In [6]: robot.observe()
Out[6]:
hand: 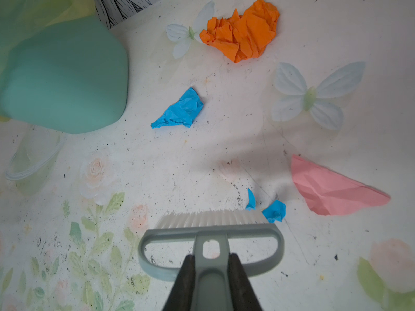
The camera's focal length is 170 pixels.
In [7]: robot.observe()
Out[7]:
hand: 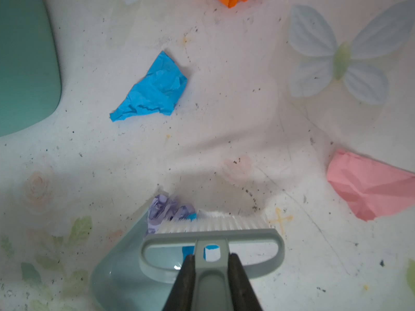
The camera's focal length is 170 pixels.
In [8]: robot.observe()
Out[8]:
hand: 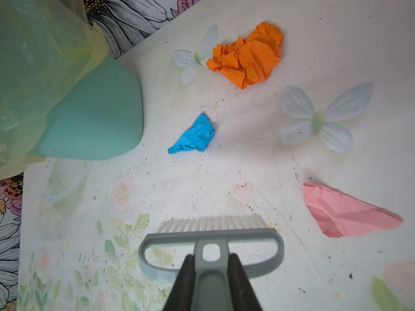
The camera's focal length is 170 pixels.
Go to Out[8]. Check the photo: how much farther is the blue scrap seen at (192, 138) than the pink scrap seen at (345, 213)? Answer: 113mm
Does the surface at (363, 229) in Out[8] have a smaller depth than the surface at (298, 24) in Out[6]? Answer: yes
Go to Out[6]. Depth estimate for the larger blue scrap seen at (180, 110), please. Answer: 299mm
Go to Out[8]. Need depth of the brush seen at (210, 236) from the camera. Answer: 110mm
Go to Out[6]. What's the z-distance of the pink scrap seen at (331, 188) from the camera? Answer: 199mm
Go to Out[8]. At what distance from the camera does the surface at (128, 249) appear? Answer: 365mm
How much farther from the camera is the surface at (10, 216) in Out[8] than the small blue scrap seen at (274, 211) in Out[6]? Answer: 431mm
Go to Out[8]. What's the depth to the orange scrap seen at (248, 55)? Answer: 281mm
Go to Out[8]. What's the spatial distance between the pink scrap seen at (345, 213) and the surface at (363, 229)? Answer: 23mm
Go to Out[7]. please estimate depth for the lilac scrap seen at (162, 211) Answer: 199mm
